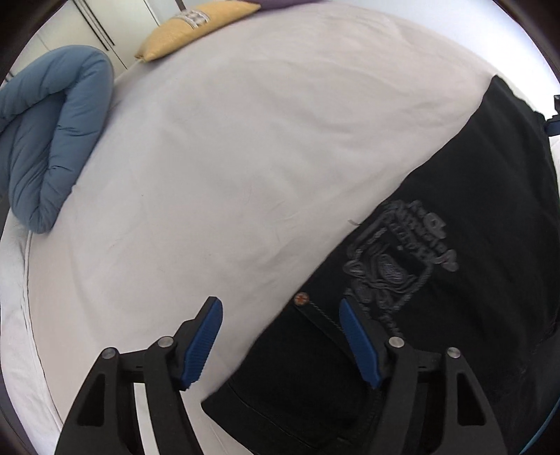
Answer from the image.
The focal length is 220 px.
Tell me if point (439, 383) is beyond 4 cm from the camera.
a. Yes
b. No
a. Yes
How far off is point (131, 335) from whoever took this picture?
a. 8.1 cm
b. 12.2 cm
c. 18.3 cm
c. 18.3 cm
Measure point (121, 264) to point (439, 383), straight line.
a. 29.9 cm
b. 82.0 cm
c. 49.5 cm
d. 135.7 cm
a. 29.9 cm
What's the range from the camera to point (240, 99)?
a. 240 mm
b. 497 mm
a. 240 mm
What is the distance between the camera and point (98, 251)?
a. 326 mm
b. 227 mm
b. 227 mm
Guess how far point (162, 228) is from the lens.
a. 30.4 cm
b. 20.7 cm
b. 20.7 cm
